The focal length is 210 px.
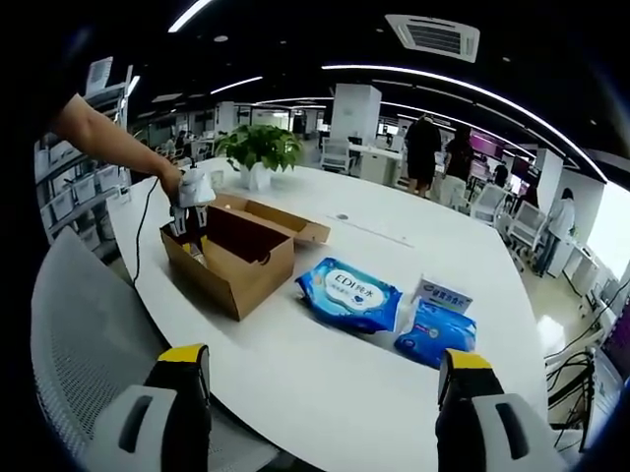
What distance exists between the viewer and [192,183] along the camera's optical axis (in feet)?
0.989

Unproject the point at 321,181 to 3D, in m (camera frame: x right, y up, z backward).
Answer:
(-0.014, 0.380, -1.057)

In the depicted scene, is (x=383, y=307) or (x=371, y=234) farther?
(x=371, y=234)

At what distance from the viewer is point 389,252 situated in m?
0.536

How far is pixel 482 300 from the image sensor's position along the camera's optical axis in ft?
1.311

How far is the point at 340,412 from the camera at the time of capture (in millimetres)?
210

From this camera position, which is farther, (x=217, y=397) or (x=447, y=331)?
(x=447, y=331)

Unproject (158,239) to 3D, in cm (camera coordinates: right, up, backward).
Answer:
(-49.6, 4.1, -48.2)

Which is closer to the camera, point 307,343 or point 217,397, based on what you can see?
point 217,397

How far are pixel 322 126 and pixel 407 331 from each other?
6.170 m

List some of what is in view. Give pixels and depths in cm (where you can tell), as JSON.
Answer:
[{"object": "white mesh chair", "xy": [84, 324]}, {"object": "white oval table", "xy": [325, 364], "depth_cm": 27.1}, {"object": "blue soft wipes pack", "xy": [351, 292], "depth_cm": 35.3}, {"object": "potted green plant", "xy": [258, 147], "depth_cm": 73.8}, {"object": "smaller blue pack", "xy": [437, 331], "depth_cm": 26.6}]

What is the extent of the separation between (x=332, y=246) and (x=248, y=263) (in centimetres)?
21.3

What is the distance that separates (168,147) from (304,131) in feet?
13.190

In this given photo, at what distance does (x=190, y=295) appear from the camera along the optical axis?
0.340 m

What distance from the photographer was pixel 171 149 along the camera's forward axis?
4138mm

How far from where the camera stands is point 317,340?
0.304m

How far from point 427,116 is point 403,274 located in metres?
2.811

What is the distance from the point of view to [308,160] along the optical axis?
4700 millimetres
